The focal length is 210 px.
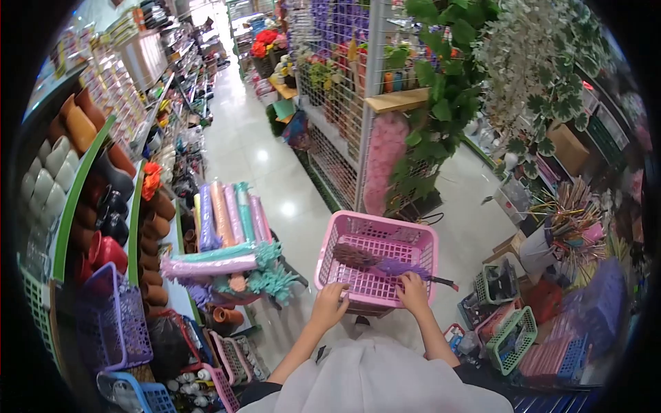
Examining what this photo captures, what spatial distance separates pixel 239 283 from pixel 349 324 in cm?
97.2

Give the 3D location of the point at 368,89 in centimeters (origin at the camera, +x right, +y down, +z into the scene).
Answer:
(11.0, -38.3, 62.1)

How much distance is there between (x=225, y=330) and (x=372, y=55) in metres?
1.60

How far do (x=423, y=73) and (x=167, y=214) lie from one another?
4.623 feet

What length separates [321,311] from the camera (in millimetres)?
444

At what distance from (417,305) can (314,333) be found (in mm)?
270

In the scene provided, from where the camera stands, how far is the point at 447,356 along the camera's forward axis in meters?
0.34

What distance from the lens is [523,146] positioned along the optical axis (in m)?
0.48

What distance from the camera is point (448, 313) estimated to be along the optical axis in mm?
1248

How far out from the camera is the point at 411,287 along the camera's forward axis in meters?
0.53

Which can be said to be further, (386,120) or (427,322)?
(386,120)

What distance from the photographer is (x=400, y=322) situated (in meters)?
1.23

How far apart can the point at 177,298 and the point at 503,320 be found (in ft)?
7.05

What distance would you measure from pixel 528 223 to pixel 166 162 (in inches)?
123.53

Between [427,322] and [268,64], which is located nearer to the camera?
[427,322]

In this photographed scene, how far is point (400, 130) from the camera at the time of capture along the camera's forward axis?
747mm

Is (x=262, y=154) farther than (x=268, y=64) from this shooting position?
Yes

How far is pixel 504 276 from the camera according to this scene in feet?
3.69

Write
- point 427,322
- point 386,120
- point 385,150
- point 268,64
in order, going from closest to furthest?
point 427,322, point 386,120, point 385,150, point 268,64

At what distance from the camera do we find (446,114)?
0.63 metres

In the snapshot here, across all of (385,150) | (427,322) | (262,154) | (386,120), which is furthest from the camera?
(262,154)

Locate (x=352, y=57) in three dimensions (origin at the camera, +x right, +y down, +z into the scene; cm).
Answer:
(6.4, -55.2, 64.9)

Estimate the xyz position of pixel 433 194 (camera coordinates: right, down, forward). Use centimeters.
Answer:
(88.2, -8.9, 175.6)
